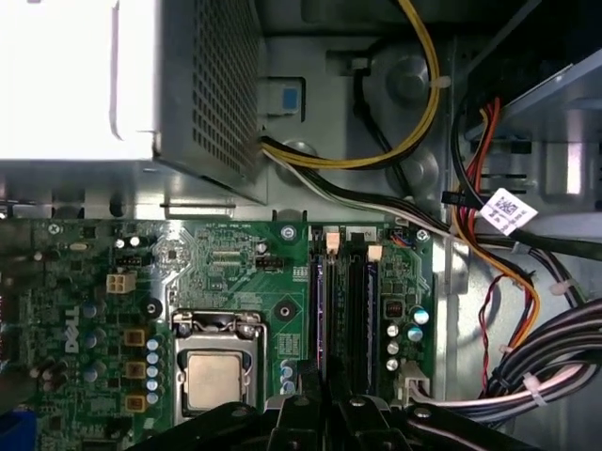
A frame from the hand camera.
**Question:** The silver chip at <212, 380> — depth, in cm? Roughly is fine. Digits only.
**Answer:** 20

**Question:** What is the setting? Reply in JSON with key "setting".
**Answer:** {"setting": "inside an open desktop computer case"}

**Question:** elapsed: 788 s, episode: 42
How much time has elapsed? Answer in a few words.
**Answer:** 788 seconds

**Question:** When you look at this picture and think about how far things are from the camera, which would you say is nearer, the spot at <236, 399> or the spot at <551, 356>?
**Answer:** spot at <551, 356>

**Question:** Which is the closer of the two, the spot at <350, 435> or the spot at <429, 304>?
**Answer:** spot at <350, 435>

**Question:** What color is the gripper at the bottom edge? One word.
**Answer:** Black

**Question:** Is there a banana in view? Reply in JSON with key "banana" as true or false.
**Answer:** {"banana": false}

**Question:** Where along the depth axis is the spot at <383, 125>, counting from the camera, in cm? Roughly is fine. Digits only.
**Answer:** 21

